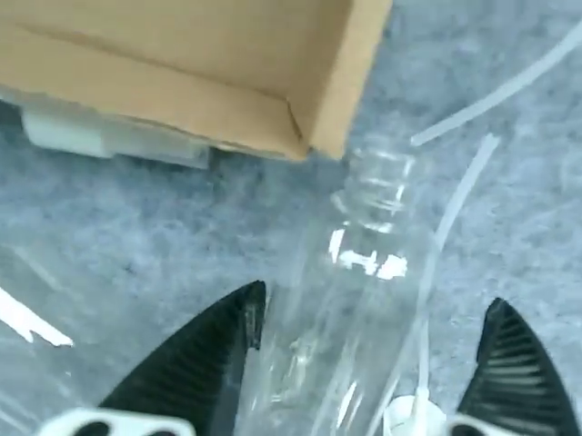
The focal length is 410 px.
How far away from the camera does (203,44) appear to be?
107 mm

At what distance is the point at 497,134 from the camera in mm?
114

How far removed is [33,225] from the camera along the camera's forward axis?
0.132 metres

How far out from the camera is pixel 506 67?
0.107 m

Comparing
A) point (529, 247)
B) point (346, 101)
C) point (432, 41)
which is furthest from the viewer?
point (529, 247)

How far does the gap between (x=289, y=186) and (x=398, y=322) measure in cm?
6.2

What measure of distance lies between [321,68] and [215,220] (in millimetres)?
66

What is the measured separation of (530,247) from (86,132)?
130 millimetres

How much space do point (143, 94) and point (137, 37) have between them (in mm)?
31

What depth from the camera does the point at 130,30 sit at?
4.18 inches

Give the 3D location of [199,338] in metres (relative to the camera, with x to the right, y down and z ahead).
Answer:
(-0.025, 0.029, 0.100)

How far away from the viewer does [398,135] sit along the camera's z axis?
11.6 cm

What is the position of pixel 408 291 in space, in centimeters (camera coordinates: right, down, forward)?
(3.6, 2.4, 13.7)

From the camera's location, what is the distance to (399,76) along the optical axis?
0.109 m

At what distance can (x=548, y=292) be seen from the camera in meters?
0.135

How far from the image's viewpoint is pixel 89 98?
7.9cm

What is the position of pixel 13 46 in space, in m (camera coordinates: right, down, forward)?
(-0.067, -0.040, 0.094)

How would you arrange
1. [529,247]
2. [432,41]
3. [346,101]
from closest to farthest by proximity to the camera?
[346,101] → [432,41] → [529,247]

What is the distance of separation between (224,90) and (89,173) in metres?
0.052

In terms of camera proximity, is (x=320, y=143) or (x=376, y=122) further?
(x=376, y=122)

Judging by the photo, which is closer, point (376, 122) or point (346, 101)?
point (346, 101)

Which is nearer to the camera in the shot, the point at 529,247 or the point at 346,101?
the point at 346,101

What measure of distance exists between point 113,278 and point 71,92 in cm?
7.7
